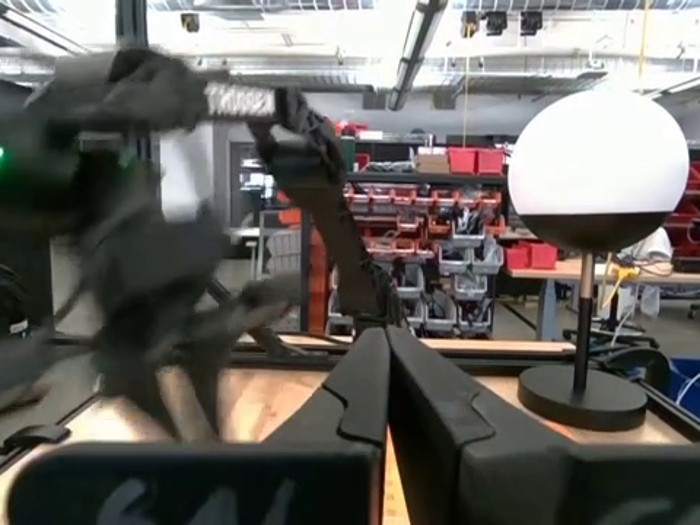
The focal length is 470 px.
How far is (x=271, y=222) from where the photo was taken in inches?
117.70

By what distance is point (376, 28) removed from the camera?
417.2cm

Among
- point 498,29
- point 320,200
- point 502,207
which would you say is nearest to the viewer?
point 320,200

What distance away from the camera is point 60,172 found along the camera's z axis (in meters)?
0.238

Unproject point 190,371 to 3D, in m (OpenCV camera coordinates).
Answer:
(-0.087, 0.059, 0.252)

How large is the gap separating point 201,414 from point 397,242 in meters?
2.154

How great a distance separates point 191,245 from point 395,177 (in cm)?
218.3

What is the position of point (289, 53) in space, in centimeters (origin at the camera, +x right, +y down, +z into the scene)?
(-56.9, -195.7, 437.8)

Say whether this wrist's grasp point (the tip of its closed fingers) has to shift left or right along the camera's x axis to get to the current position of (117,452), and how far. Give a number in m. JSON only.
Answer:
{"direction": "left", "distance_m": 0.025}

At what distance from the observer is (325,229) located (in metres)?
0.597

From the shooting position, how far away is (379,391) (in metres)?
0.073

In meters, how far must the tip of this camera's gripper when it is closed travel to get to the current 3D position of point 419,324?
2.309

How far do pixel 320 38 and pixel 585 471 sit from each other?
15.500 ft

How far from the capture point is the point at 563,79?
174.86 inches

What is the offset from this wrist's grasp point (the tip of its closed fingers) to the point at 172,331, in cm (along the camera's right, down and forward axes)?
(-10.2, 1.8, 13.9)

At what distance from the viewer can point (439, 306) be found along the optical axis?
2407 millimetres

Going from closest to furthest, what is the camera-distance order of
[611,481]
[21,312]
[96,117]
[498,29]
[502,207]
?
1. [611,481]
2. [96,117]
3. [21,312]
4. [502,207]
5. [498,29]

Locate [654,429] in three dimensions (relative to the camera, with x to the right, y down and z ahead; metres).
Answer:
(0.359, 0.198, 0.561)

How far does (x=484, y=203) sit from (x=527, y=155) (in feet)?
5.764

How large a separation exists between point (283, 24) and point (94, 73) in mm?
4437

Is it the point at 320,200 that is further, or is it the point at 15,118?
the point at 320,200

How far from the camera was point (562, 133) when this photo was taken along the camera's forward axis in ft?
1.773

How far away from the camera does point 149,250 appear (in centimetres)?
24.2

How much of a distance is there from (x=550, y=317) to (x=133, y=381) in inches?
112.95

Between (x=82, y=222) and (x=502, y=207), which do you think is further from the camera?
(x=502, y=207)

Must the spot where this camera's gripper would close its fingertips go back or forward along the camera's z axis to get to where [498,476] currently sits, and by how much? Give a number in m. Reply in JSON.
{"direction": "back", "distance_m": 0.061}

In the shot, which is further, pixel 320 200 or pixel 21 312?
pixel 21 312
